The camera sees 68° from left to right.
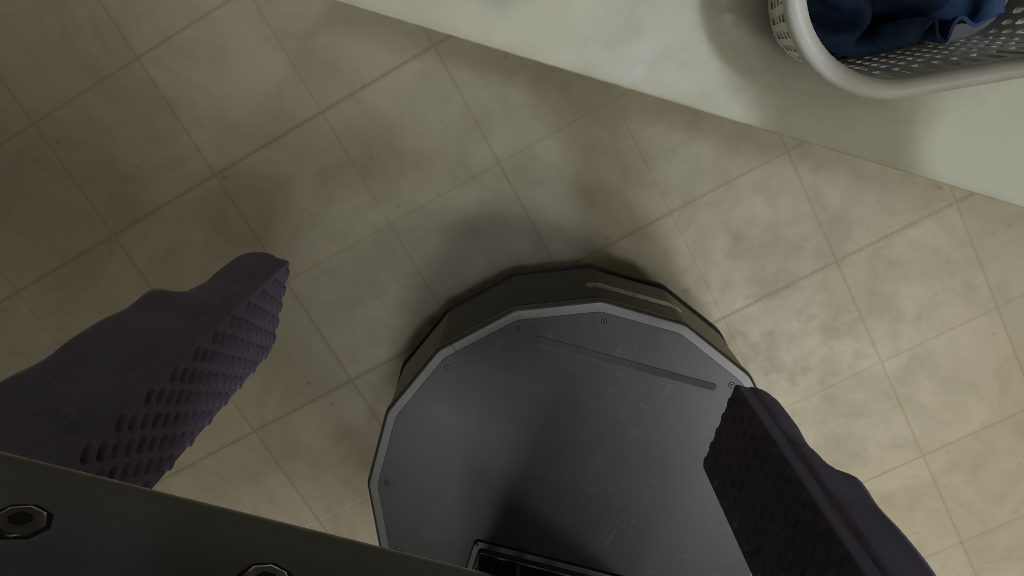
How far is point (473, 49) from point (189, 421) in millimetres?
1065

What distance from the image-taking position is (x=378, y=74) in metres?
1.14

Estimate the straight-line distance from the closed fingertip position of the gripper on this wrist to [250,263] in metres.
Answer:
0.06

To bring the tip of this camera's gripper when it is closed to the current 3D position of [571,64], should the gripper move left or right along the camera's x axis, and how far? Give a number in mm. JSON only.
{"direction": "right", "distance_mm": 34}

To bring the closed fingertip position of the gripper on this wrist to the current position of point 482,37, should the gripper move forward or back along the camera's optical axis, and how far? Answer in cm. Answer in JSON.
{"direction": "forward", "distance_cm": 22.4}

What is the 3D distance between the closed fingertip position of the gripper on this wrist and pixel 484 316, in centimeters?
84.5

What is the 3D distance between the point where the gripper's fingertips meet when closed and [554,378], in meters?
0.83

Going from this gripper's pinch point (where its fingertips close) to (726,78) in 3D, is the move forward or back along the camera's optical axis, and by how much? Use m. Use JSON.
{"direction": "forward", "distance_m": 0.229}

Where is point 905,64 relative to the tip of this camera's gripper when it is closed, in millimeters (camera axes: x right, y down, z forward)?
(186, -124, 168)

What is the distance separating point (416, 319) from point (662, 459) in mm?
461

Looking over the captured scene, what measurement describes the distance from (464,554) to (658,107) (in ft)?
2.38

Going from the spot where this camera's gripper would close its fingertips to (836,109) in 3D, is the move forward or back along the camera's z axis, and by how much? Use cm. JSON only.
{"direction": "forward", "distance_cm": 23.3}

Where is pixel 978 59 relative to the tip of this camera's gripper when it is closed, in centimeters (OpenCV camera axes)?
(20.8, -12.0, 14.8)

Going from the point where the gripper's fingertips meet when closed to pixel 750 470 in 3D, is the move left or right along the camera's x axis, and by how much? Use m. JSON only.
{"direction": "right", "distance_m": 0.054}

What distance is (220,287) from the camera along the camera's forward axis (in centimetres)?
14.9

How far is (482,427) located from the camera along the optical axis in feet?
3.38

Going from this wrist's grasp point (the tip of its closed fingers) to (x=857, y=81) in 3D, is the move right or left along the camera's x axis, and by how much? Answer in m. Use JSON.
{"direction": "right", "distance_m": 0.148}

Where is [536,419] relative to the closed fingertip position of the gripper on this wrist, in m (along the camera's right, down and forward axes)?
(0.035, 0.160, 0.841)

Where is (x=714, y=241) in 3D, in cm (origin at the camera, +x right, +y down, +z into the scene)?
(32.5, -7.5, 120.7)

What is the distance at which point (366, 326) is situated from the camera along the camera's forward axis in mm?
1255
